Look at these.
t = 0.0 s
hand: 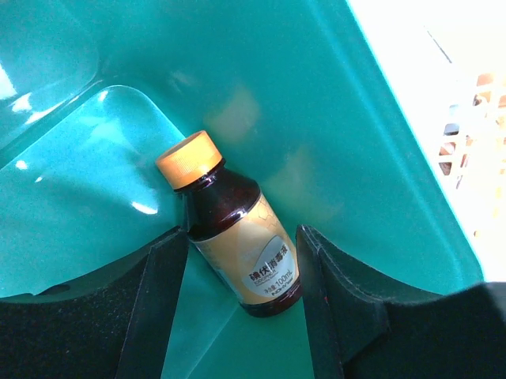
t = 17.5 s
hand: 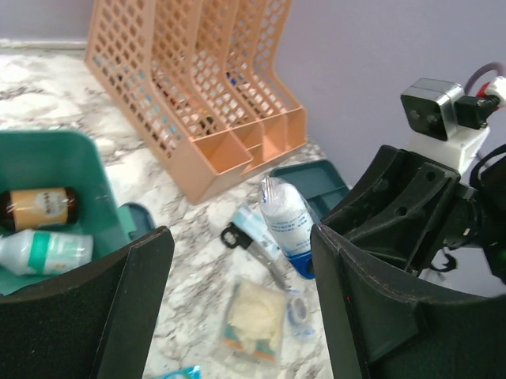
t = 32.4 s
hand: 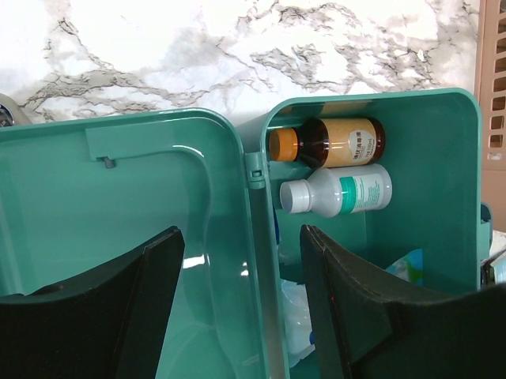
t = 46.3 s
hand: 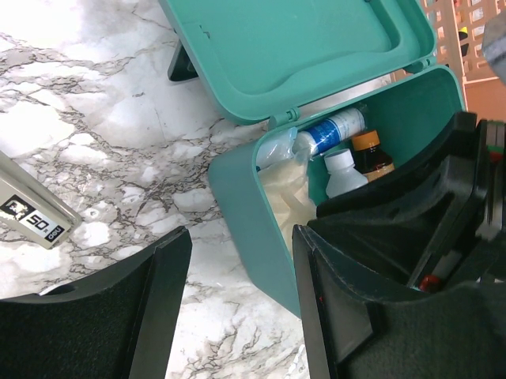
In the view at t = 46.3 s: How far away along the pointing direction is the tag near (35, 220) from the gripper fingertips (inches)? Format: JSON {"answer_in": 1.7}
